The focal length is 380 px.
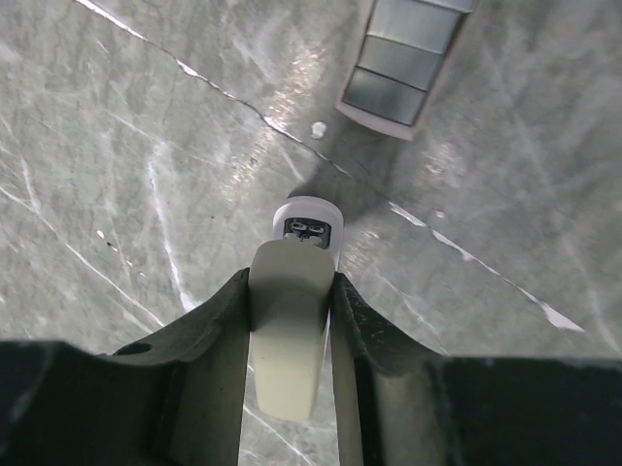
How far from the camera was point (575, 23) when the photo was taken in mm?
121

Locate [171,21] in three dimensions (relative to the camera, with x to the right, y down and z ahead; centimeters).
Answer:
(-5.2, -8.0, 14.1)

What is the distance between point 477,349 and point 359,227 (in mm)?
90

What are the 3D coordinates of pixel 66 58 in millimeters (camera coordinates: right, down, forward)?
(-100, -73, 155)

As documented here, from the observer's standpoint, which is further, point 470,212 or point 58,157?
point 58,157

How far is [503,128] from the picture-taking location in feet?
0.46

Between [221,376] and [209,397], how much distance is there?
11mm

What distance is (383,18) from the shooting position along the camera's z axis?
0.391ft

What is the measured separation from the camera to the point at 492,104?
0.14 metres

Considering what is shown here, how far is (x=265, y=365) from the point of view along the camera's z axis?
0.502 feet

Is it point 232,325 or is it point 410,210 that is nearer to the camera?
point 232,325

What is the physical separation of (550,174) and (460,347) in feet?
0.31

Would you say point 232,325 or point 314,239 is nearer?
point 232,325

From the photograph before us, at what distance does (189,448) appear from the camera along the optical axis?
0.241 ft

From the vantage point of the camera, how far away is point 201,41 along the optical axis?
143 millimetres

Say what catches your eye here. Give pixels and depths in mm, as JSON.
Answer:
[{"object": "stapler", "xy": [306, 228], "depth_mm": 158}]

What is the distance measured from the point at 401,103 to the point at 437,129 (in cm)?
1.9

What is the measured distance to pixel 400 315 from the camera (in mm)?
188
